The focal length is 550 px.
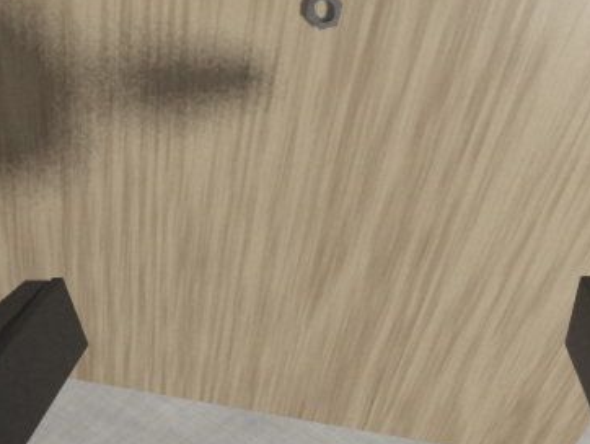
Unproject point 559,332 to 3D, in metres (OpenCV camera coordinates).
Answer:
(0.148, 0.062, 0.288)

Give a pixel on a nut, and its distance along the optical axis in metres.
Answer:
(317, 18), 0.215 metres

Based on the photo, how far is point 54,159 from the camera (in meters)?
0.27

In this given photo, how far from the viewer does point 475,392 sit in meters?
0.32

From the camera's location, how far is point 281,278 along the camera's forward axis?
29.2 centimetres

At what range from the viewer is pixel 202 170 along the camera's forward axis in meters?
0.26

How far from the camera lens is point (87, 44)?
0.788ft

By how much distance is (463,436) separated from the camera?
1.119 ft

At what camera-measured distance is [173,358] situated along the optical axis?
1.089 feet

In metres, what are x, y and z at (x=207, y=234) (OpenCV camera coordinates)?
(-0.042, 0.006, 0.283)

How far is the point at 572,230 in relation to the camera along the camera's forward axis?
0.834 feet
